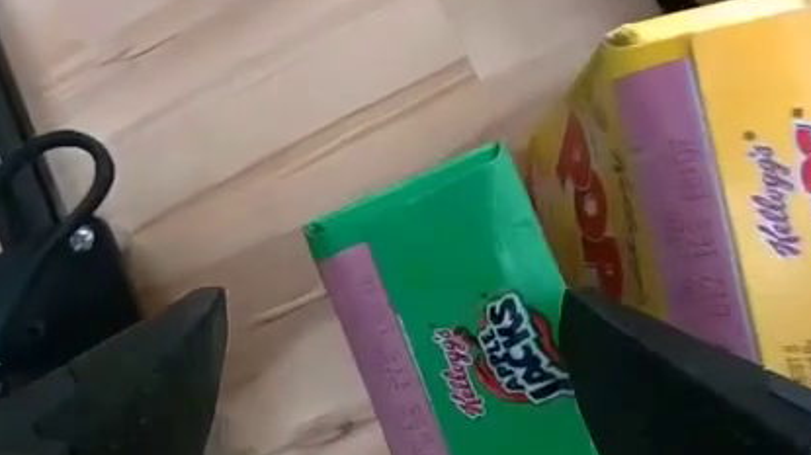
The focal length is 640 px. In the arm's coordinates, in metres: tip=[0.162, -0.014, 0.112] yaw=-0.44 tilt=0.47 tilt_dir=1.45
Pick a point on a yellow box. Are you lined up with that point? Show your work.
Yellow box: at (706, 182)
Spot straight below the gripper: (408, 311)
Offset right in the picture: about 0.052 m
Offset up in the picture: about 0.023 m
Picture right, in the arm's axes = (cos(yaw), sin(yaw)) = (cos(-0.44), sin(-0.44)) = (0.905, -0.426)
Picture up, in the arm's axes = (-sin(yaw), cos(yaw)) = (0.426, 0.905)
Move = offset right * picture right + offset up * picture up = 0.052 * (0.905, -0.426) + 0.023 * (0.426, 0.905) = (0.057, -0.001) m
Target = tip + move = (0.162, -0.014) + (0.057, -0.001) = (0.219, -0.015) m
Length of the move = sqrt(0.057^2 + (-0.001)^2) = 0.057 m
Lined up (within 0.02 m)? 0.057 >= 0.02, so no
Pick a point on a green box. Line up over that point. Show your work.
Green box: at (442, 280)
Spot straight below the gripper: (408, 311)
Offset right in the picture: about 0.006 m
Offset up in the picture: about 0.006 m
Picture right, in the arm's axes = (cos(yaw), sin(yaw)) = (cos(-0.44), sin(-0.44)) = (0.905, -0.426)
Picture up, in the arm's axes = (-sin(yaw), cos(yaw)) = (0.426, 0.905)
Move = offset right * picture right + offset up * picture up = 0.006 * (0.905, -0.426) + 0.006 * (0.426, 0.905) = (0.008, 0.003) m
Target = tip + move = (0.162, -0.014) + (0.008, 0.003) = (0.170, -0.011) m
Length of the move = sqrt(0.008^2 + 0.003^2) = 0.009 m
Lined up to begin with (within 0.02 m)? 0.009 < 0.02, so yes
